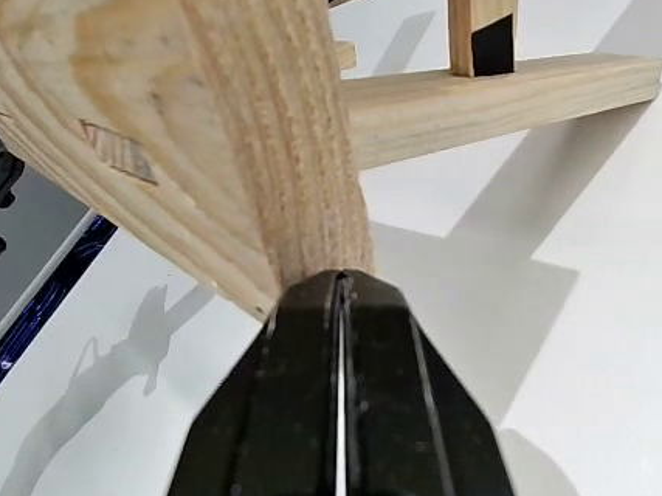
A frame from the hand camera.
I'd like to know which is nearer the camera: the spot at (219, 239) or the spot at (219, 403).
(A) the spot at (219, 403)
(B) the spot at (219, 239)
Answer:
(A)
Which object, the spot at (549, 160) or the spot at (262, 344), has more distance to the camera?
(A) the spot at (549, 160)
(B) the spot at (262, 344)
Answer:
(A)
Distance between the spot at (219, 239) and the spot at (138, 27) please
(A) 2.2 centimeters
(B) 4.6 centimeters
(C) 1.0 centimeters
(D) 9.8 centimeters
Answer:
(B)
